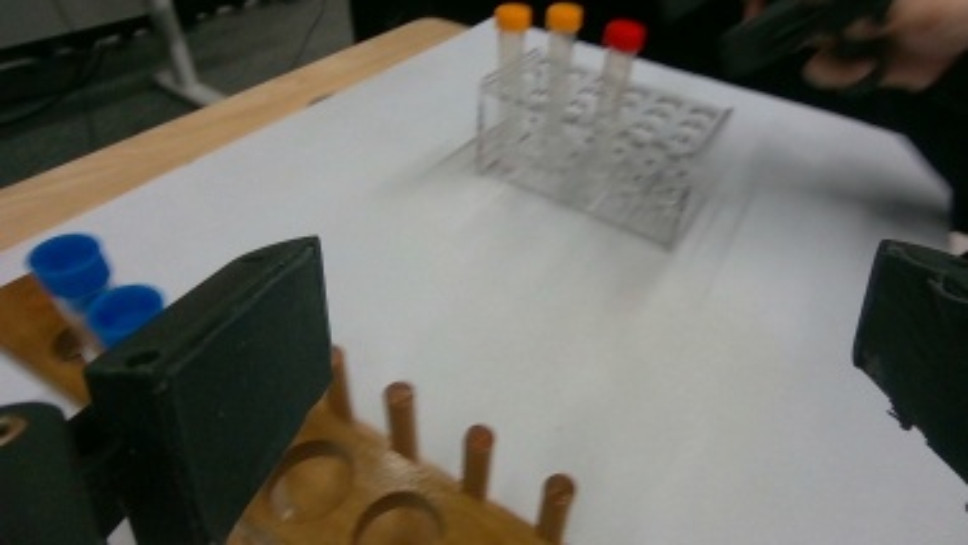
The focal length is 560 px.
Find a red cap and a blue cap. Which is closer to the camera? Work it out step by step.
Red cap: at (625, 31), depth ≈ 31.2 cm
Blue cap: at (64, 261), depth ≈ 15.2 cm
Depths: 15.2 < 31.2
Closer to the camera: blue cap
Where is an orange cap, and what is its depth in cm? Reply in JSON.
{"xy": [564, 11], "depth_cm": 35.1}
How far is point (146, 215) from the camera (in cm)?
34.5
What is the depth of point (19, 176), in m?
1.33
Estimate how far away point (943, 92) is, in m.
0.36
